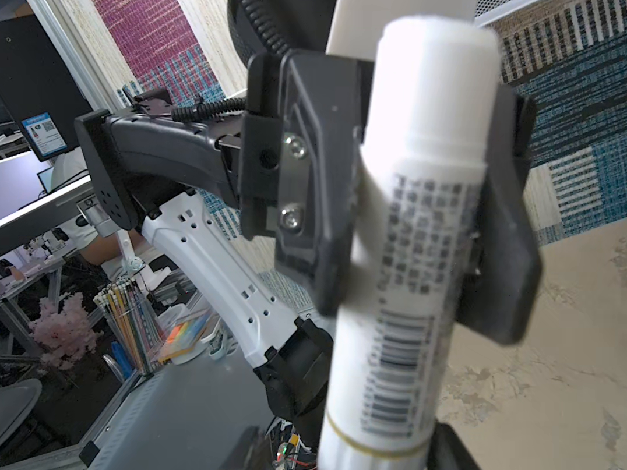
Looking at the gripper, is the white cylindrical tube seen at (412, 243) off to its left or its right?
right

